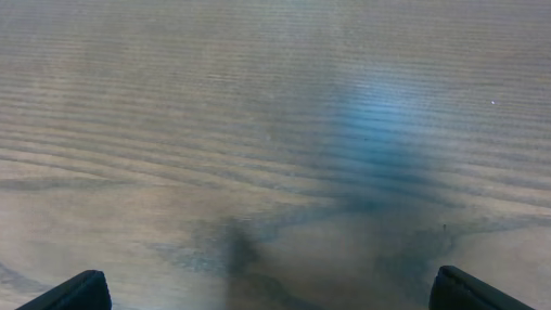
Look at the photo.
Input: How far back from the lens is the spot at (175, 246)?
(A) 0.187 m
(B) 0.022 m
(C) 0.045 m
(D) 0.092 m
Output: A
Input: Can you tell if the spot at (135, 156) is more than 0.1 m away from the camera?
(A) Yes
(B) No
Output: A
Input: Which has the larger depth value, the spot at (128, 210) or the spot at (28, 89)?
(A) the spot at (128, 210)
(B) the spot at (28, 89)
Output: B
Input: Please report the distance between the lens and the spot at (138, 301).
(A) 0.175 m
(B) 0.093 m
Output: A
